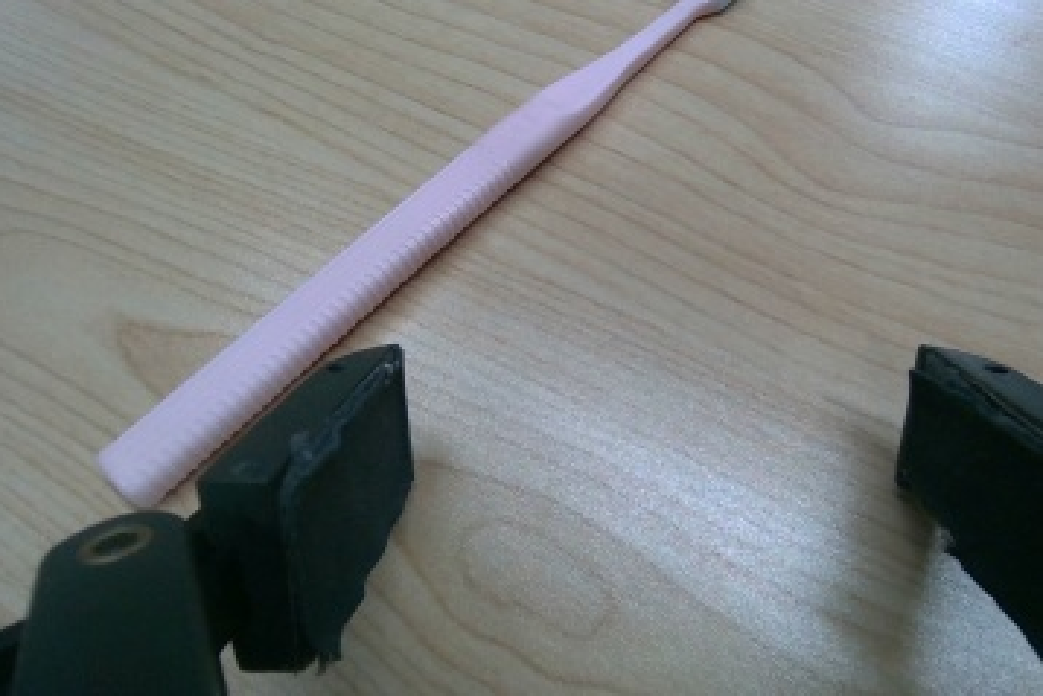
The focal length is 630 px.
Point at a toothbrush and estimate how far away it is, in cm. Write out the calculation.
Location: (420, 240)
Edges: (395, 208), (435, 255)
Apparent size = sqrt((435 - 395)**2 + (255 - 208)**2) = 62 px
True size ~ 1.2 cm
Distance from the camera = focal length * true size / apparent size = 630 * 1.2 / 62 = 12.2 cm
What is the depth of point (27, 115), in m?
0.145
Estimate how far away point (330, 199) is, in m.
0.132
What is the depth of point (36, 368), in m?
0.113
